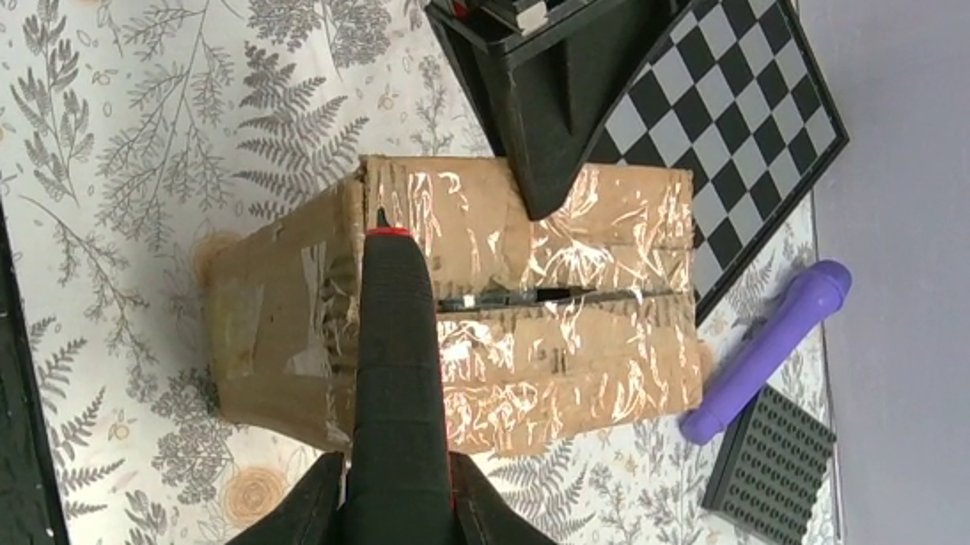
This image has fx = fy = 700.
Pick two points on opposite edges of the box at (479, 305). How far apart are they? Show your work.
True size ≈ 25.9 cm
Edge pixels: (205, 301), (691, 309)
Apparent size = √((691 − 205)² + (309 − 301)²) = 486 px
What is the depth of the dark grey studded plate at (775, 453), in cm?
65.8
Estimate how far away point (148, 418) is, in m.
0.41
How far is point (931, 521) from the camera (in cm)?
67.7
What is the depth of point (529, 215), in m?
0.27
